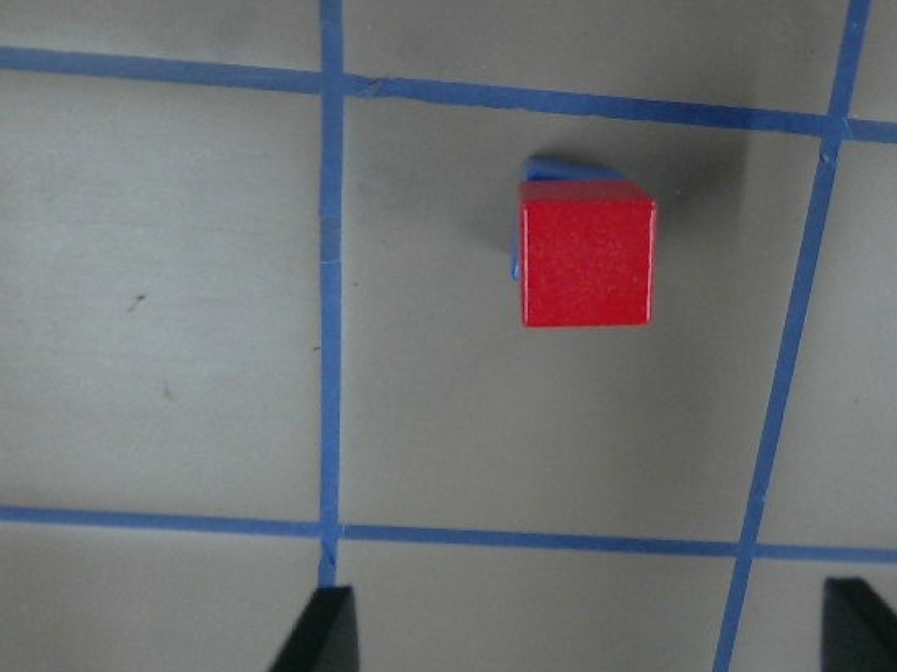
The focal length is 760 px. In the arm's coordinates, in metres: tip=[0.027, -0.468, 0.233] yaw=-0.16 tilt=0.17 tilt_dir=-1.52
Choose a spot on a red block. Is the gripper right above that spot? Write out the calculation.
Red block: pixel (587, 231)
Going straight down, the gripper lands at: (535, 316)
Gap right in the picture ≈ 0.014 m
Gap up in the picture ≈ 0.060 m
Picture right, in the arm's axes = (cos(yaw), sin(yaw)) = (cos(-0.16), sin(-0.16)) = (0.987, -0.159)
Picture up, in the arm's axes = (-sin(yaw), cos(yaw)) = (0.159, 0.987)
Move = gap right × picture right + gap up × picture up = 0.014 × (0.987, -0.159) + 0.060 × (0.159, 0.987) = (0.023, 0.057) m
New position = tip + move = (0.027, -0.468) + (0.023, 0.057) = (0.050, -0.411) m
Distance to move = √(0.023² + 0.057²) = 0.061 m
Lined up (within 0.02 m)? 0.061 ≥ 0.02, so no
